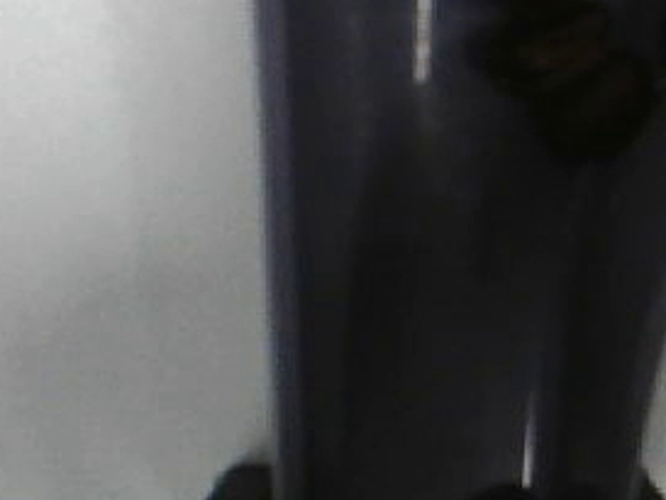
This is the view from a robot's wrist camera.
**How far does point x=657, y=140 lie from the point of view of this shot (centimeters)?**
Approximately 11.2 centimetres.

**How far does point x=191, y=113 lie from the point of view of this shot (centimeters)?**
Approximately 10.3 centimetres.

**How far does point x=452, y=342 lie from the point of view of this shot (centimeters)?**
Approximately 12.0 centimetres.

**How far does point x=418, y=225 lie from the point of view of this shot (centimeters)?**
Approximately 11.6 centimetres.

**How far does point x=320, y=408 lie from the point of view of this shot (centimeters)?**
Approximately 12.0 centimetres.

**How far does point x=423, y=264 lie from the point of view of this shot (centimeters)?**
Approximately 11.7 centimetres.

